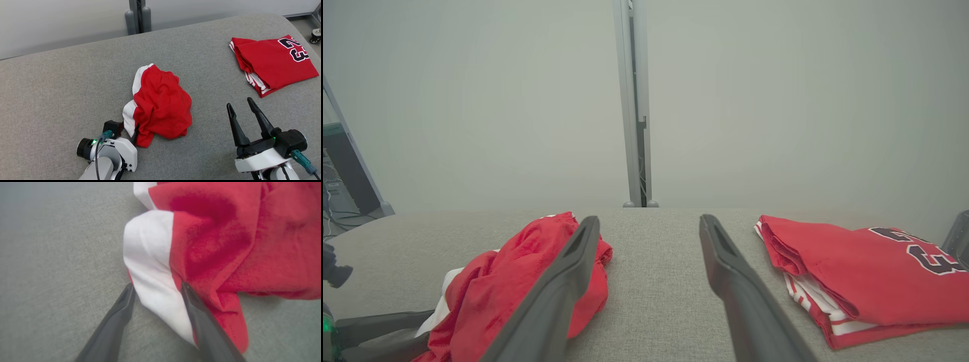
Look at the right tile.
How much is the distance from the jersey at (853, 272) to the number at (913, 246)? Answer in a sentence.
The direct distance between the jersey at (853, 272) and the number at (913, 246) works out to 4.5 inches.
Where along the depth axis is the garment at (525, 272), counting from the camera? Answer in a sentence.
The photo places the garment at (525, 272) at a depth of 7.4 inches.
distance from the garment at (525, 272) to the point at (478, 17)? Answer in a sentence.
The actual distance between the garment at (525, 272) and the point at (478, 17) is close to 30.1 inches.
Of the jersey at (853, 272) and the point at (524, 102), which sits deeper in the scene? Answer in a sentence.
In this photo, of the jersey at (853, 272) and the point at (524, 102), the more distant one is the point at (524, 102).
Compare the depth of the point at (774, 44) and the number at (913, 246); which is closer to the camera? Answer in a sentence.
Looking at the point at (774, 44) and the number at (913, 246), the camera sits closer to the number at (913, 246).
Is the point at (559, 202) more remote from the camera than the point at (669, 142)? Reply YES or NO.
YES
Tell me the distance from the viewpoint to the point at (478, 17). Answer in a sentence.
From the viewpoint of this photo, the point at (478, 17) is 24.5 inches away.
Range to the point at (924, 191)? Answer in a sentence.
Measured from the camera, the point at (924, 191) is 26.6 inches away.
